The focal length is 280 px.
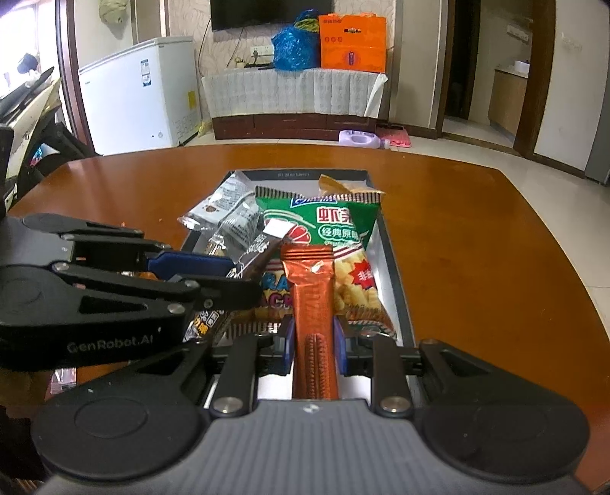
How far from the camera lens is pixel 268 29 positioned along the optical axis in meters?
1.65

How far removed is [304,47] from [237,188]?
164.8cm

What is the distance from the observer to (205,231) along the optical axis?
0.794 feet

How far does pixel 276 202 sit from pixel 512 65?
12.801 feet

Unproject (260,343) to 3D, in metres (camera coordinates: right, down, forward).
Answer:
(-0.017, 0.031, 0.092)

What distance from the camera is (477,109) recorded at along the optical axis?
2747mm

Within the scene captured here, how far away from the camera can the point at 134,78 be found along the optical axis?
4.574 ft

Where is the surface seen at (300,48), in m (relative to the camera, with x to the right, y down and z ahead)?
(-0.053, -1.252, 1.406)

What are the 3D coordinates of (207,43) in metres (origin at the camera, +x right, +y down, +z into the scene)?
(-0.841, -1.733, 1.755)

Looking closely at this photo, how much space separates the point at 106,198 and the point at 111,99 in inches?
74.87

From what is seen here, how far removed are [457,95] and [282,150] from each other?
3339 millimetres

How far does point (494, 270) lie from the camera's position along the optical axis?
0.27m

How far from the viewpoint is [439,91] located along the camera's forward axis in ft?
5.74

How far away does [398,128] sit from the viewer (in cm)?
196.1

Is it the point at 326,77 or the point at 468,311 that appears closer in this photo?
the point at 468,311

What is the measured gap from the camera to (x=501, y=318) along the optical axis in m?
0.22

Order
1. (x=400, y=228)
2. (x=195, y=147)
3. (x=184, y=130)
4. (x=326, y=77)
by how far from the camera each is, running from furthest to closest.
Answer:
(x=184, y=130), (x=326, y=77), (x=195, y=147), (x=400, y=228)

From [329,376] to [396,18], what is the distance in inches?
89.31

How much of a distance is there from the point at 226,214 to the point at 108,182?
39.3 centimetres

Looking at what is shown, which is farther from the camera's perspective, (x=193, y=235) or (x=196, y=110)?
(x=196, y=110)

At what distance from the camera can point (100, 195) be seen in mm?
411

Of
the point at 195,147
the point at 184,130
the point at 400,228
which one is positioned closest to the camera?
the point at 400,228

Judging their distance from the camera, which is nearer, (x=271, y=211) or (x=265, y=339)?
(x=265, y=339)
